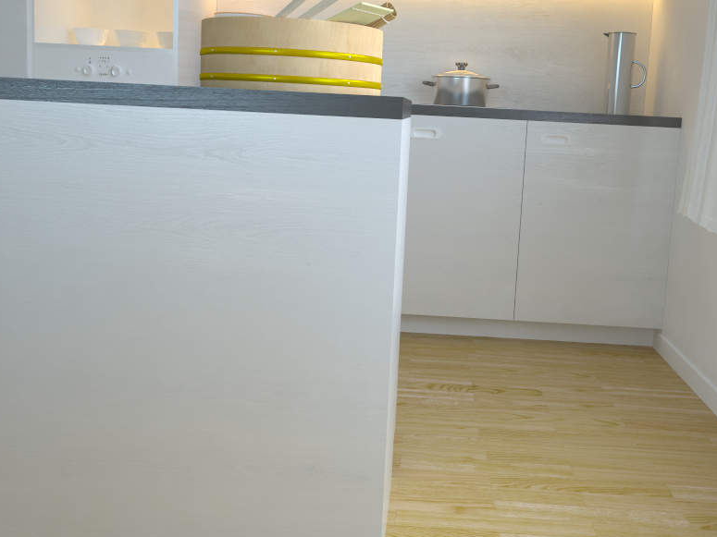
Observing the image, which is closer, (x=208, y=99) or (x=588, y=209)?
(x=208, y=99)

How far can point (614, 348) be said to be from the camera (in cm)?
333

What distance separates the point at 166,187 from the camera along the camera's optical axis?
1499 millimetres

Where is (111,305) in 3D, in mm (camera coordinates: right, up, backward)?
(-457, -67, -1552)

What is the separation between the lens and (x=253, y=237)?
4.93 ft

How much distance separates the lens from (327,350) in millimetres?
1532

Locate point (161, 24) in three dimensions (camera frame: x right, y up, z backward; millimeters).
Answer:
(-916, 1136, -3795)

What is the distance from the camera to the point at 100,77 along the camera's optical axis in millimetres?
3304

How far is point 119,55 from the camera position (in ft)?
10.8

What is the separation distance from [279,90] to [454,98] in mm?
2057

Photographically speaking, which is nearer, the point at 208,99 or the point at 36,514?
the point at 208,99

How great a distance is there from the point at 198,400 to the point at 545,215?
2011 mm

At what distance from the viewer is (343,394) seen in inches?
60.8

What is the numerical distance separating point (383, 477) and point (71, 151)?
83 centimetres

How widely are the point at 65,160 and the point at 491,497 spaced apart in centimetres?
125

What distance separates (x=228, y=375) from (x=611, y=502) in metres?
1.05

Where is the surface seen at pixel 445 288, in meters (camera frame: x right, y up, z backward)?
(0.35, -0.08, -3.32)

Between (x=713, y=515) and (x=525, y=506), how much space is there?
1.49ft

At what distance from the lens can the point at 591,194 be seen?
320 centimetres

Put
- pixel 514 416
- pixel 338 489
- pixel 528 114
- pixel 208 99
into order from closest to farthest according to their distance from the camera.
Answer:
1. pixel 208 99
2. pixel 338 489
3. pixel 514 416
4. pixel 528 114

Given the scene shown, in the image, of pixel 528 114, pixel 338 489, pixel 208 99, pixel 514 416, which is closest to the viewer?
pixel 208 99

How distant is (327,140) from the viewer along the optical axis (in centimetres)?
146

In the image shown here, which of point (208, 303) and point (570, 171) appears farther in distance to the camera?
point (570, 171)
